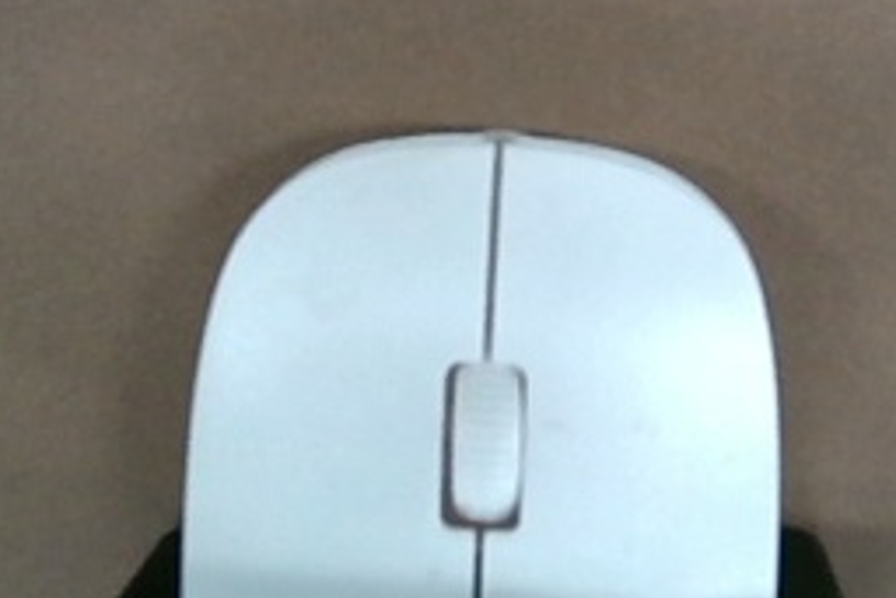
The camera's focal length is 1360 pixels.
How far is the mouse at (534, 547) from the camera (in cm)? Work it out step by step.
Actual span ≈ 5.6 cm
Edge pixels: (183, 547), (775, 547)
Span in the image = 775 - 183 = 592 px
Depth = focal length * actual span / span in the image = 1360 * 5.6 / 592 = 12.9 cm
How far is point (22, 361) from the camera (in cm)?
14.2
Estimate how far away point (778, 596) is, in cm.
13.9
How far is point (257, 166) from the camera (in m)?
0.137
